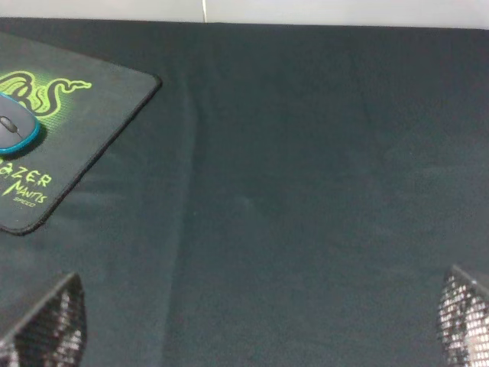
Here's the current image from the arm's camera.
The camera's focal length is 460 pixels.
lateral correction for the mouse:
Left 23 cm
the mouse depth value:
48 cm
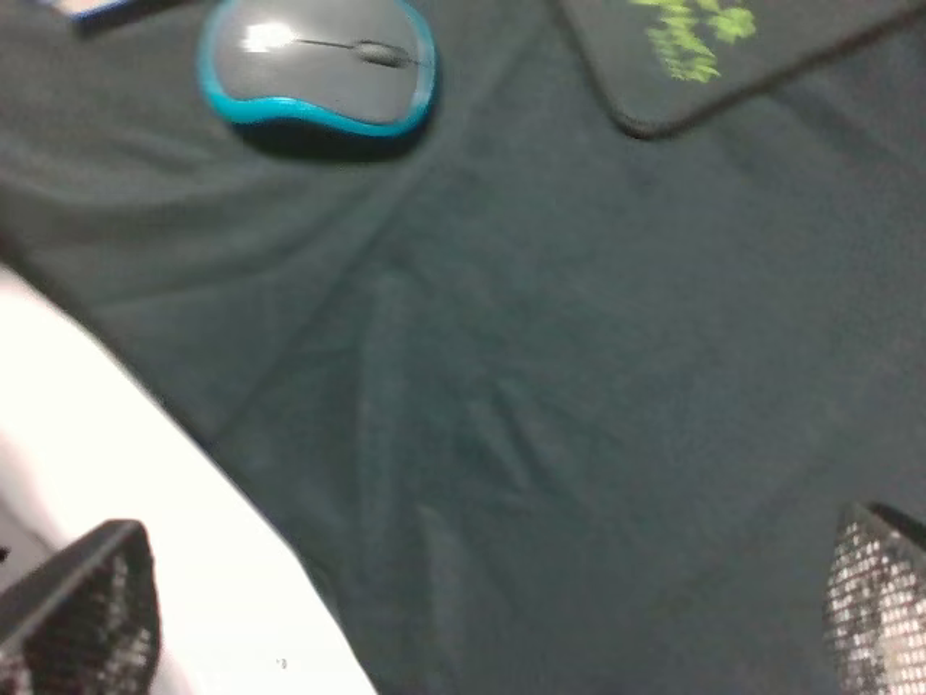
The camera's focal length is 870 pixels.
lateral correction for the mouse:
Left 5 cm
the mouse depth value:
36 cm
